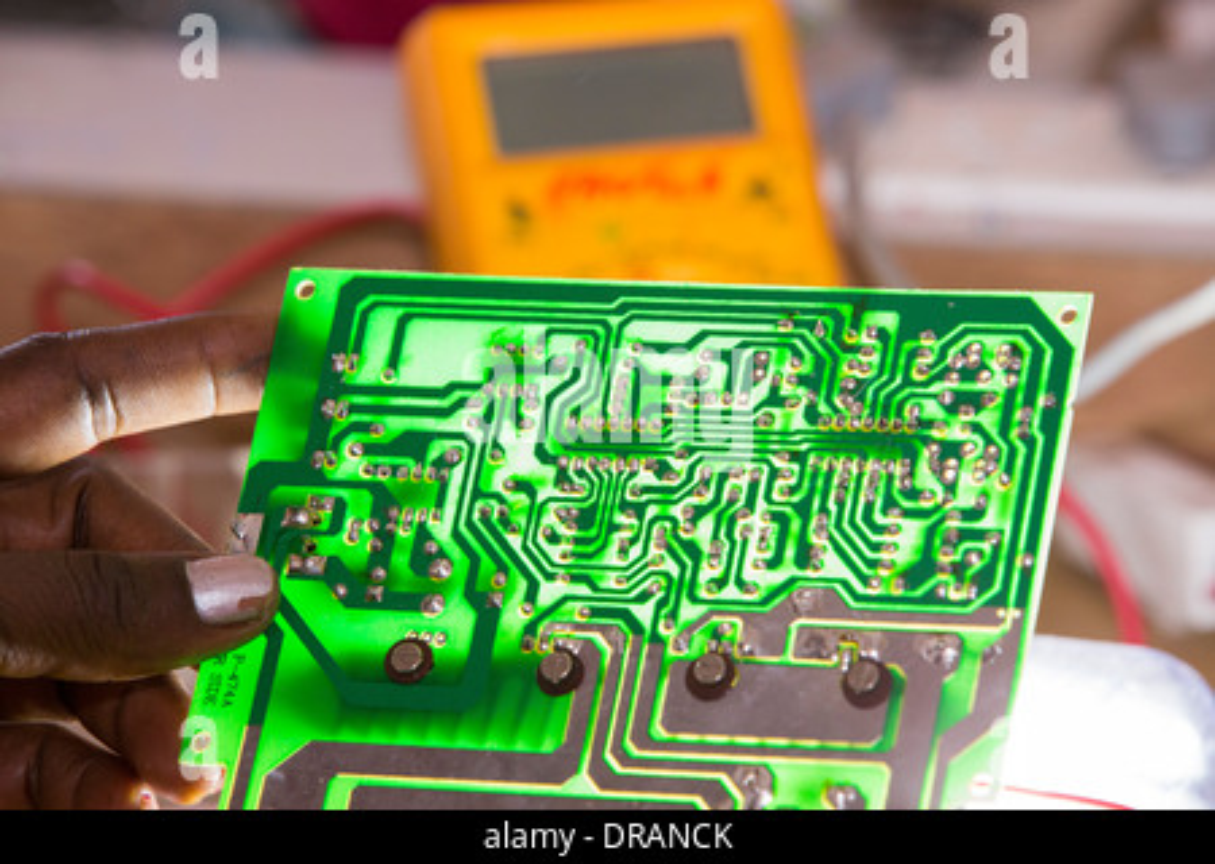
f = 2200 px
Q1. Judging true size rather than image size, which is larger, the multimeter lcd display at (x=616, y=95) or the green printed circuit board at (x=643, y=546)?
A. the green printed circuit board B. the multimeter lcd display
A1. A. the green printed circuit board

Q2. i need the depth for the multimeter lcd display at (x=616, y=95)
A. 13 in B. 20 in
A2. B. 20 in

